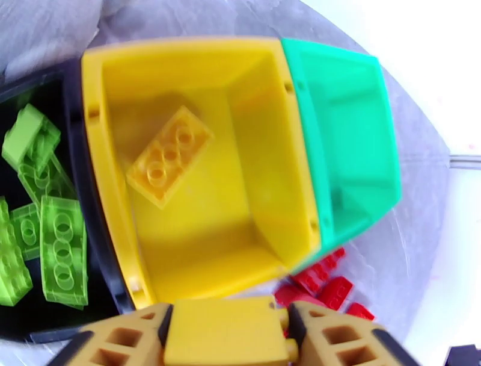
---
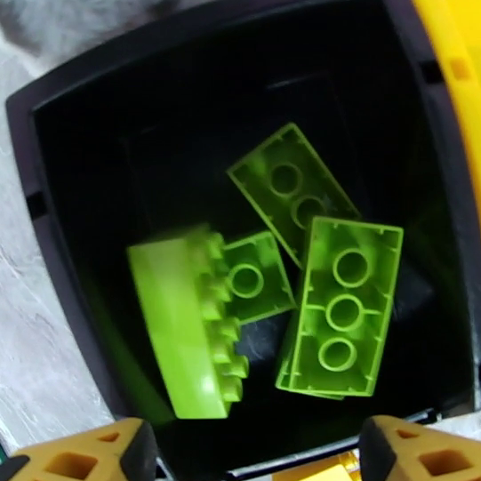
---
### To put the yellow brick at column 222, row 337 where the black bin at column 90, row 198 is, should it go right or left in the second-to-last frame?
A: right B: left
B: left

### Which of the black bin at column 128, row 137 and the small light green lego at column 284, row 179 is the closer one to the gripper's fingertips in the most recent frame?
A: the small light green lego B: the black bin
A: the small light green lego

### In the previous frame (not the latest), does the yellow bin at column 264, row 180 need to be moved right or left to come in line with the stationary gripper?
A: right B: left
B: left

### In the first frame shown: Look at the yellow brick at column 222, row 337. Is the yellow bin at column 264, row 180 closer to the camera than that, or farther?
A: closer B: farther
B: farther

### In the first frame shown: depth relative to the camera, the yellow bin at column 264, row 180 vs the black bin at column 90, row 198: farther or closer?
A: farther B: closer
A: farther

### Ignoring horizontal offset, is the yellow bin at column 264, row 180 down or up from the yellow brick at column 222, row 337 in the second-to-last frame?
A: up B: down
A: up

